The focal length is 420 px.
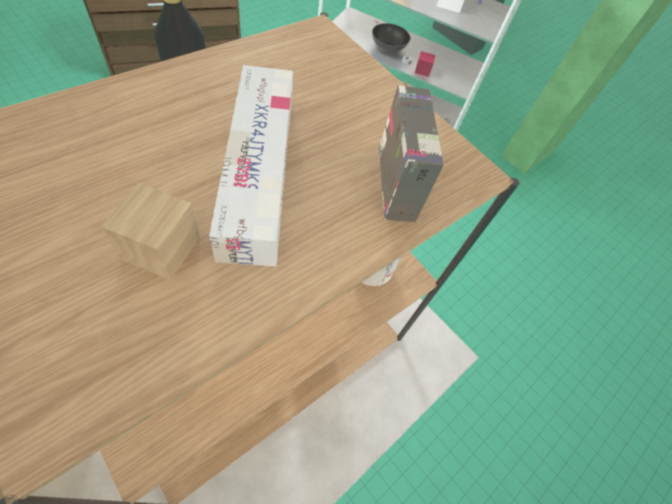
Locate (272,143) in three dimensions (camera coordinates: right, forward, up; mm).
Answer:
(-51, 333, 87)

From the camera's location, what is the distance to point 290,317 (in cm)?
29.8

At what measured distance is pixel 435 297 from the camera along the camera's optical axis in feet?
5.56

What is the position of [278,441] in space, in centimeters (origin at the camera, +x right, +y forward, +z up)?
(-8.9, 64.8, -29.3)

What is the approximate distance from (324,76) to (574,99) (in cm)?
172.4

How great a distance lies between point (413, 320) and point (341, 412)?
0.624ft

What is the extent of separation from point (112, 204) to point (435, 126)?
0.26 m

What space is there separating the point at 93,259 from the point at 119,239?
1.73 inches

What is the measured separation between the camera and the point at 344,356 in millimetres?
725

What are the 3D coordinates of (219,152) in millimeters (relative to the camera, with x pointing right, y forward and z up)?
(-103, 370, 88)

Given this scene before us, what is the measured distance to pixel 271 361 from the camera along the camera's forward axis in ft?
1.61

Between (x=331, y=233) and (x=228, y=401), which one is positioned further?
(x=228, y=401)

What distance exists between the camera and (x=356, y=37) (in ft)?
5.74

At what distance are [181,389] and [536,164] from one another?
7.490 feet

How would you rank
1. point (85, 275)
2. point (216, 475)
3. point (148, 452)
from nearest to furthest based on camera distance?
point (85, 275), point (148, 452), point (216, 475)

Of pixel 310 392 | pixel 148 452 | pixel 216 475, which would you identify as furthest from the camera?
pixel 310 392

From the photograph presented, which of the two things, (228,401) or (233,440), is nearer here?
(228,401)

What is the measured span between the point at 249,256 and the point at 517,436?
1481 millimetres

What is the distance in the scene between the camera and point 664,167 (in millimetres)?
2309

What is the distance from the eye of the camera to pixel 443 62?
1.73 meters

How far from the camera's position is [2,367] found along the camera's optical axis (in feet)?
0.84

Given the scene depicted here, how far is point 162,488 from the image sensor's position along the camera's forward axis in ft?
1.94
